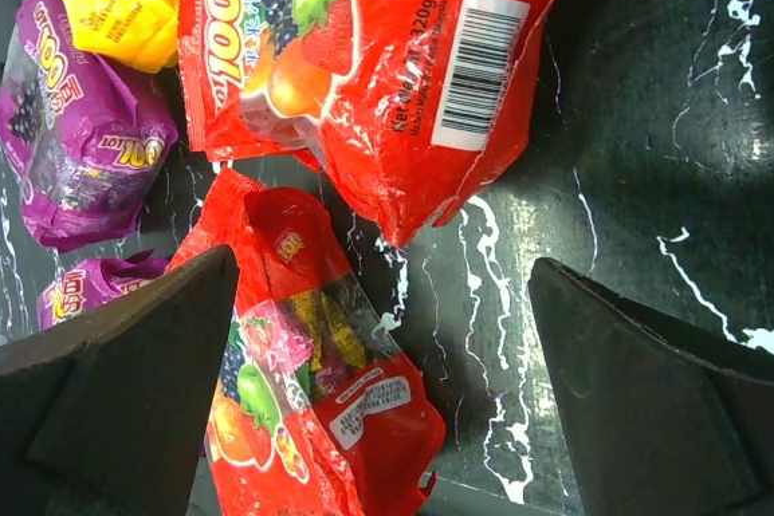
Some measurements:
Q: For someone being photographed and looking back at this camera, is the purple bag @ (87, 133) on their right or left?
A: right
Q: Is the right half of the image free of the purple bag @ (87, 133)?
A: yes
